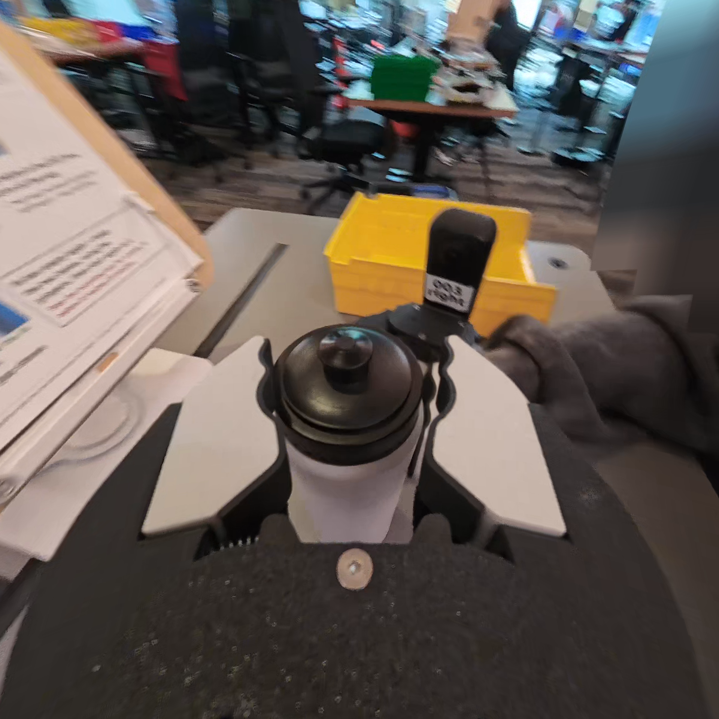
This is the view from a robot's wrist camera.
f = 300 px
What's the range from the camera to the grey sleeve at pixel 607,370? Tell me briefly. Looks like 31.3 cm.
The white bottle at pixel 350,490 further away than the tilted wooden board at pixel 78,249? No.
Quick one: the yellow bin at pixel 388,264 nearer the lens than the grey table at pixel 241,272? Yes.
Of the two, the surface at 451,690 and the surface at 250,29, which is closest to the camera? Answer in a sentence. I'd say the surface at 451,690.
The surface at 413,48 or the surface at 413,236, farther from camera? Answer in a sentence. It would be the surface at 413,48.
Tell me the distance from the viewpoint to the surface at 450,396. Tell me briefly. Roughly 9.2 cm.
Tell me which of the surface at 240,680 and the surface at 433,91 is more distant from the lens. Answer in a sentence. My answer is the surface at 433,91.
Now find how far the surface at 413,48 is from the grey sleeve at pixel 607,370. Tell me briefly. Looks like 255.2 cm.
